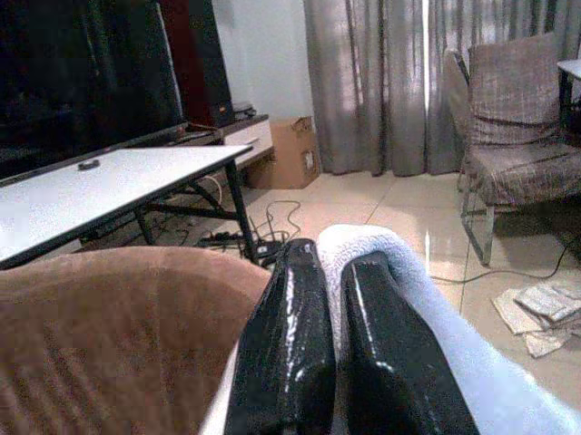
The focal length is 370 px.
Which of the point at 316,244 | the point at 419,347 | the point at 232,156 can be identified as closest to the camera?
the point at 419,347

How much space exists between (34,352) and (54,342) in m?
0.03

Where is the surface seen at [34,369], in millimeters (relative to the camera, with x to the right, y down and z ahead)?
(-348, 203, 500)

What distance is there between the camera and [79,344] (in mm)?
520

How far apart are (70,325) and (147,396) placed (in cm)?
14.8

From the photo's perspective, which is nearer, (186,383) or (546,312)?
(186,383)

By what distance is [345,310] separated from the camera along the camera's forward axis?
7.3 centimetres

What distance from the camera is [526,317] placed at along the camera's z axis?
1188mm

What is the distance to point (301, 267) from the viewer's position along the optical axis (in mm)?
77

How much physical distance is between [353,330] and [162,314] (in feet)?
1.73

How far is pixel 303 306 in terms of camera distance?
2.68 inches

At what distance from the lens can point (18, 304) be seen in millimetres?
520

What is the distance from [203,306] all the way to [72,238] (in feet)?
1.27

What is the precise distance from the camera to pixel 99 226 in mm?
779

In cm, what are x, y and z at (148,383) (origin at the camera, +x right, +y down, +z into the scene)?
(-20.7, 23.6, 52.8)

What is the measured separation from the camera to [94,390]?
0.51 m

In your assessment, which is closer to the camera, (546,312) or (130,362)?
(130,362)

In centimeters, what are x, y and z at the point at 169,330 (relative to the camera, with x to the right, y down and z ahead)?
(-17.8, 16.1, 53.3)

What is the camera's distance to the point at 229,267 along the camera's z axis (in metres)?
0.57

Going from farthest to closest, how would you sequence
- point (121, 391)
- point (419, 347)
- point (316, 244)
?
point (121, 391), point (316, 244), point (419, 347)

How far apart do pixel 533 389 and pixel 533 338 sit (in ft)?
4.16

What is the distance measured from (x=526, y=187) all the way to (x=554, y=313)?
44.0 centimetres

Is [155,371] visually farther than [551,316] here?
No
